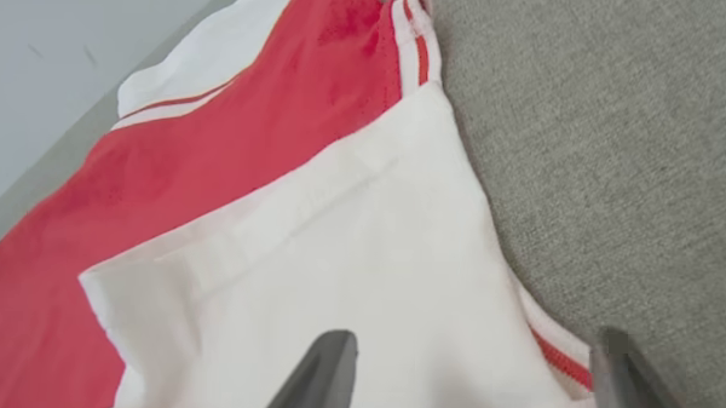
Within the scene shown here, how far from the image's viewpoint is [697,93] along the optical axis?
0.433ft

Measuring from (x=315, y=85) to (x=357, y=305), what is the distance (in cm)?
10.0

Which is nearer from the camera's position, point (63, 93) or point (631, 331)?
point (631, 331)

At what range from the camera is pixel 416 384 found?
0.137m

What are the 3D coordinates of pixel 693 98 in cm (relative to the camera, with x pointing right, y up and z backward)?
(7.5, 2.5, -13.2)

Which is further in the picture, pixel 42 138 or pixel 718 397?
pixel 42 138

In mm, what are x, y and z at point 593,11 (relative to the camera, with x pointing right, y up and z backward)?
(63, 53, -169)

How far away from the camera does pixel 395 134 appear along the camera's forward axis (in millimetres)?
191

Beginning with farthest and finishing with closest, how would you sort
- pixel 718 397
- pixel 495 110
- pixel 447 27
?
pixel 447 27
pixel 495 110
pixel 718 397

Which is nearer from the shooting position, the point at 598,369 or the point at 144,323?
the point at 598,369

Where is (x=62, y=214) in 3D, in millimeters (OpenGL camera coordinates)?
(-141, -8, -323)

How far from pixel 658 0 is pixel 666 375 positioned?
102 mm

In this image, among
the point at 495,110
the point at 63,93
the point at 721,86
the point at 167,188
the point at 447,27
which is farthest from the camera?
the point at 63,93

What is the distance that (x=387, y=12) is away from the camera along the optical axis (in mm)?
232

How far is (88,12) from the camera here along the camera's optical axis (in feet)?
2.053

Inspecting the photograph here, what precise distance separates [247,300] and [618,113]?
12.3 cm

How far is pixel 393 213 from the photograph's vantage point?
176 millimetres

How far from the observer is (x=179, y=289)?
8.16 inches

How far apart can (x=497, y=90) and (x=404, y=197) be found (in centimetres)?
4.1

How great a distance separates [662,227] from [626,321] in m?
0.023

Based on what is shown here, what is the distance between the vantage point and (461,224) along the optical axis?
0.154m

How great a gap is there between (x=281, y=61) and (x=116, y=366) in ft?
0.430

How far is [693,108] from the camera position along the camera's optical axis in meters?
0.131
